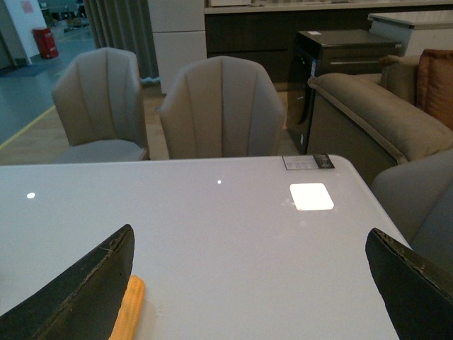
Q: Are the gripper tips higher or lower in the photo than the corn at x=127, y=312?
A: Higher
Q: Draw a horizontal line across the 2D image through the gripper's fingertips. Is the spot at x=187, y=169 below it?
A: No
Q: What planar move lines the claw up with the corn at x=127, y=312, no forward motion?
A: Left by 0.148 m, down by 0.296 m
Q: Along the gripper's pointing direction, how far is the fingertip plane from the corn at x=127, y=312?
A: 0.167 m
